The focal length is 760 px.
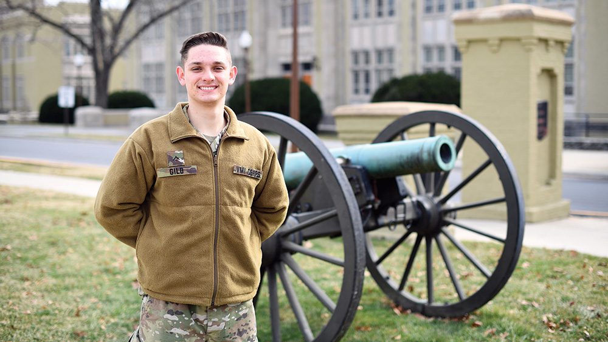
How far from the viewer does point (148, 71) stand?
1869 inches

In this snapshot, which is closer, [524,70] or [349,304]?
[349,304]

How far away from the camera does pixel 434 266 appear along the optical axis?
23.8 feet

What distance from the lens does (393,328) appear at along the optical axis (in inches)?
217

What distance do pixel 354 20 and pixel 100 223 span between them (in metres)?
31.8

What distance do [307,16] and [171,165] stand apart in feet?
112

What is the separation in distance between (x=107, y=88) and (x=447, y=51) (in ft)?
60.7

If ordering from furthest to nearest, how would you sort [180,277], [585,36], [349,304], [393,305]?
[585,36] > [393,305] > [349,304] > [180,277]

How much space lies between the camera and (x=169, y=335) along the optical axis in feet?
10.1

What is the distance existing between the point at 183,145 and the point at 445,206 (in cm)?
343

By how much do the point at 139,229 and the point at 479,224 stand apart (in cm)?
712

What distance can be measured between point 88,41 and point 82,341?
2337 inches

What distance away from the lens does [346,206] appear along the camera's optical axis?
441 centimetres

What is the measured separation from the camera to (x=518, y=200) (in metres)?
5.32

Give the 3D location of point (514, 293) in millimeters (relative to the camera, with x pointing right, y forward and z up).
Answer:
(1735, 6246, -1012)

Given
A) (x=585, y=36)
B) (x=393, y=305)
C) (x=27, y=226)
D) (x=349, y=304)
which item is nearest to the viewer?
(x=349, y=304)

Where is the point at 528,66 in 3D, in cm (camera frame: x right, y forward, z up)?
(294, 992, 138)

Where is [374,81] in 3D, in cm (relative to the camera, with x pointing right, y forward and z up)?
(311, 3353, 398)

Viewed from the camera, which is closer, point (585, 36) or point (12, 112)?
point (585, 36)

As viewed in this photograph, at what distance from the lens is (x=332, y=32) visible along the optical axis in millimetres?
34406

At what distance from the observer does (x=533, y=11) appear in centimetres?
978

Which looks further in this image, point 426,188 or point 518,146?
point 518,146

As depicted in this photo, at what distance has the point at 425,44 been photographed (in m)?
31.3
